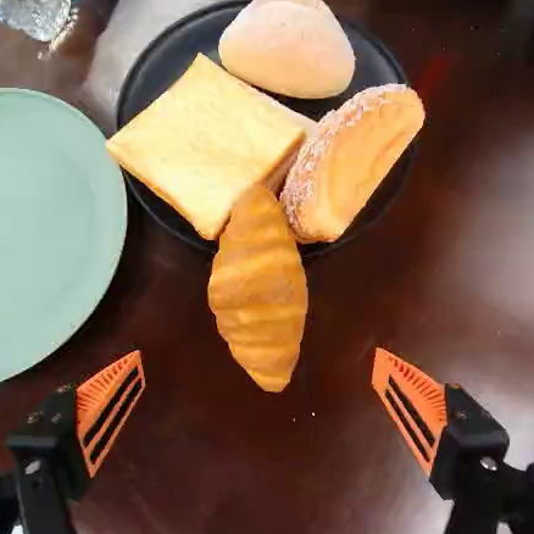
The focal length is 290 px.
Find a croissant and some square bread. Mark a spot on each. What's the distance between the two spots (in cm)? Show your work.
Croissant: at (261, 293), depth ≈ 18.2 cm
Square bread: at (204, 146), depth ≈ 22.0 cm
Offset across the image ≈ 11.7 cm
Depth offset = 22.0 − 18.2 = 3.8 cm
Distance = √(offset across the image² + depth offset²) = √(11.7² + 3.8²) = 12.3 cm
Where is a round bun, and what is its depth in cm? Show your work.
Location: (288, 45)
Edge pixels: (226, 28), (353, 56)
Apparent span = √((353 − 226)² + (56 − 28)²) = 130 px
Real span ≈ 10.6 cm
Depth = focal length × real span / apparent span = 290 × 10.6 / 130 = 23.6 cm
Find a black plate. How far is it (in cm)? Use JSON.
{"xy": [378, 59], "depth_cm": 26.4}
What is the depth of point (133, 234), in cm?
24.8
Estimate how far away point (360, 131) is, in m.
0.20
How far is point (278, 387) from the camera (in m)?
0.20
